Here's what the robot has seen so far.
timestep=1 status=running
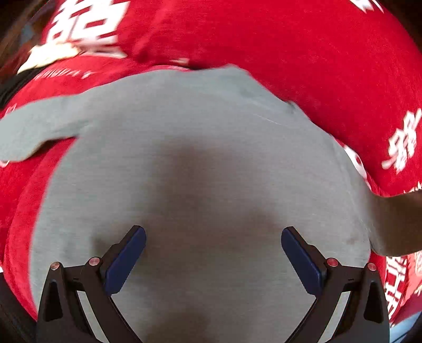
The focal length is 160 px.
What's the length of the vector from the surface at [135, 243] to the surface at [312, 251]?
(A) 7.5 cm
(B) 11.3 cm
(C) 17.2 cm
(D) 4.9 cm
B

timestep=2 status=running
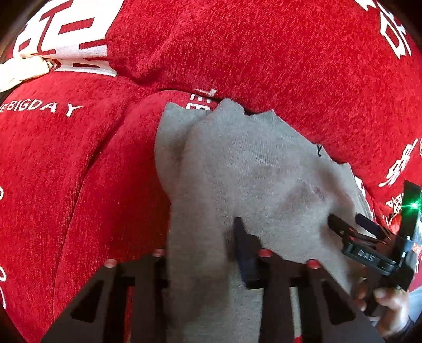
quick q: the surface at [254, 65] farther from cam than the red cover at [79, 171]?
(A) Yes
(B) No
A

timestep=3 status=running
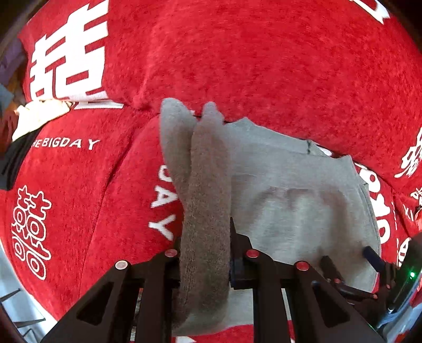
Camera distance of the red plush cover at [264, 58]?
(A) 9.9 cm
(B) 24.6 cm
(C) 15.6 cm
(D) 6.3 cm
C

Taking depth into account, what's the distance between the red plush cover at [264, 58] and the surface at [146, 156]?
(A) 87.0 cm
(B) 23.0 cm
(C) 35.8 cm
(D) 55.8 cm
B

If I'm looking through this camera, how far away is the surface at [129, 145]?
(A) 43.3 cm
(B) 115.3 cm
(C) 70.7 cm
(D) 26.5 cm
D

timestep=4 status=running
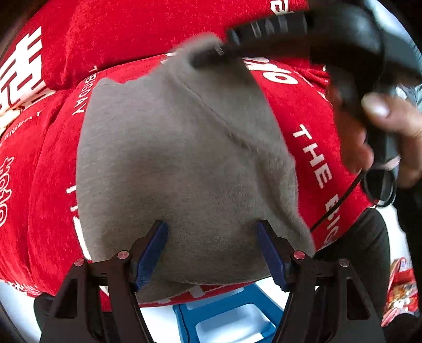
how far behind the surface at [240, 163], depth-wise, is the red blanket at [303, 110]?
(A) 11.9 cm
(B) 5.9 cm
A

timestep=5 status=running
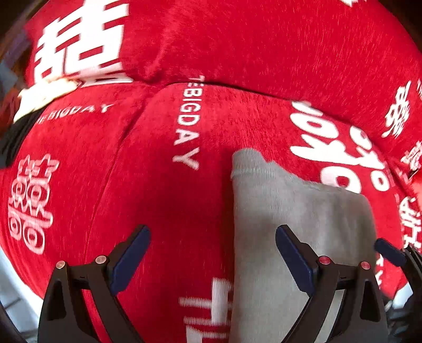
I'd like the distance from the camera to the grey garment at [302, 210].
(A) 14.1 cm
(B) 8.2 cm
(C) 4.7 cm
A

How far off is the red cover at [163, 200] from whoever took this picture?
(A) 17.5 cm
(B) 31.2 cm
A

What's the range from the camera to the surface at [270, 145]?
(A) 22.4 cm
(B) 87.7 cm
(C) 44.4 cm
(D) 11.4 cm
A

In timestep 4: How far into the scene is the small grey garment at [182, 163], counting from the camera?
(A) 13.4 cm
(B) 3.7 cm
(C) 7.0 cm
A

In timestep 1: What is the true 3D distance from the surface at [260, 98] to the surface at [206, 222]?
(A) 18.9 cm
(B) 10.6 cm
A

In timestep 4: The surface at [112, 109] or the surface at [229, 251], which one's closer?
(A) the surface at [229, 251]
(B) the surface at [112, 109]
A

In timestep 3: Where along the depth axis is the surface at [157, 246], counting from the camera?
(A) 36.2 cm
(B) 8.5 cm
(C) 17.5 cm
C

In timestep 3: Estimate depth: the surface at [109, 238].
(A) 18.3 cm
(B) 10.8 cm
A

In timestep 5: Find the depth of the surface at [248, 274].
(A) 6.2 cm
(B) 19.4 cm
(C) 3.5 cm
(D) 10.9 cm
D

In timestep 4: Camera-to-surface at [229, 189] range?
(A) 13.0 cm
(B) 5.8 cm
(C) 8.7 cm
A

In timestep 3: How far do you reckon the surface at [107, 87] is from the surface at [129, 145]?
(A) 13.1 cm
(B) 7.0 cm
A

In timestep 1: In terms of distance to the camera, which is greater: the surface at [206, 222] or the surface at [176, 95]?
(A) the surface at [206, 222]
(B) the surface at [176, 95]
B

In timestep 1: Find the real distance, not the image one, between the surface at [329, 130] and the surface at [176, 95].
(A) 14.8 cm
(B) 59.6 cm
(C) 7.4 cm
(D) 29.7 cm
D

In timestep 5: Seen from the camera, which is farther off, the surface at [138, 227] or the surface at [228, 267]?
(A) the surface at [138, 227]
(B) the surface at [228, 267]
B

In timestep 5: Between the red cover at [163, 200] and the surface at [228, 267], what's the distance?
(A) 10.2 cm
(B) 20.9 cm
A

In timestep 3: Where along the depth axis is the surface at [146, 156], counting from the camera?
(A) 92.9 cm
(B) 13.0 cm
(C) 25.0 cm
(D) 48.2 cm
C

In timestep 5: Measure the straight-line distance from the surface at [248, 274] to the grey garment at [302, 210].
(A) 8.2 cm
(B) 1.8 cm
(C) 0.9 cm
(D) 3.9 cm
A

